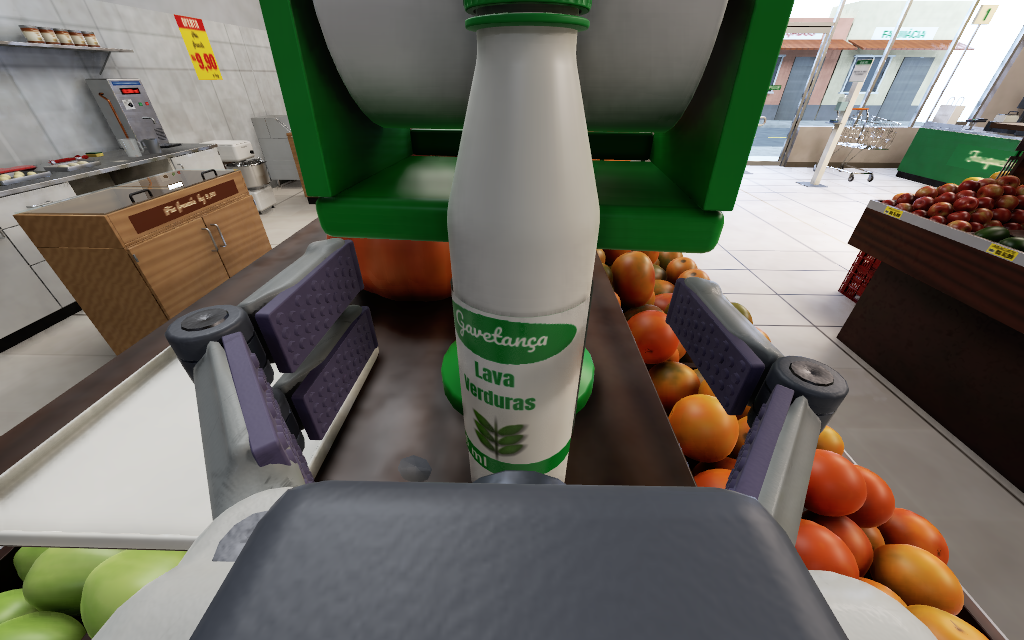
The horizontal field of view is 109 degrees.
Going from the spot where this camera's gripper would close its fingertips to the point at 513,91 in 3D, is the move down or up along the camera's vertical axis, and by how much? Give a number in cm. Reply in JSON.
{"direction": "up", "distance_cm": 5.2}

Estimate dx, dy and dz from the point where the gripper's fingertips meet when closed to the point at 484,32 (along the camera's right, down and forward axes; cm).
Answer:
(-0.9, -6.7, -3.9)

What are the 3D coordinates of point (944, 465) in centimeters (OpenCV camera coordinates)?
(193.6, 65.1, 166.0)

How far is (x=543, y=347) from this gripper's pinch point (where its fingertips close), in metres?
0.019

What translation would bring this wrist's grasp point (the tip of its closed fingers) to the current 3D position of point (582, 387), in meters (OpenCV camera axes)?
(0.045, 0.051, 0.114)

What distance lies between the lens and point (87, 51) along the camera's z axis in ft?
10.614

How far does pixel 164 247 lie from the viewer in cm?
199.8

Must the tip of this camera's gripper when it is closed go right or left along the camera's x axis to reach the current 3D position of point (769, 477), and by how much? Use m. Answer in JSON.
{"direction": "right", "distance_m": 0.043}

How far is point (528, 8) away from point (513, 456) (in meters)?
0.149

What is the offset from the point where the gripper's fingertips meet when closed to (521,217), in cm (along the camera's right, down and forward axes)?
(0.1, -2.3, -2.9)

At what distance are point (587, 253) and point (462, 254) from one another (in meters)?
0.040

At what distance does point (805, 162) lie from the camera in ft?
23.272

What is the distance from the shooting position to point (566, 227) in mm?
107

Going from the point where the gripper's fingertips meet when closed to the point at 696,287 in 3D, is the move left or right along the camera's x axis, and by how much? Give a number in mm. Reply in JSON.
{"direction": "right", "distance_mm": 59}

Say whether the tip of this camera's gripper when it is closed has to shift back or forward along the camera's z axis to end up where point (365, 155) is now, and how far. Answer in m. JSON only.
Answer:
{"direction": "forward", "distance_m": 0.056}

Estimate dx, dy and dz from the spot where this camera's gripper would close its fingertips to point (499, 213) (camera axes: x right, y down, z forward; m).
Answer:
(-0.006, -0.024, -0.029)

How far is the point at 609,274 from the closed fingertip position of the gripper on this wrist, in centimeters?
68.3

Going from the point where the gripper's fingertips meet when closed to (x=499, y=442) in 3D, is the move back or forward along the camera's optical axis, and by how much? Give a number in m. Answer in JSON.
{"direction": "forward", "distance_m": 0.022}

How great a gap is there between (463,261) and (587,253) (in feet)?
0.130

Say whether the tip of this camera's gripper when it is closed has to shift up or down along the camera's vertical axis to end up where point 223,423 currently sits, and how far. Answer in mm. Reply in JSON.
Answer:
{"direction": "down", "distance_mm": 22}
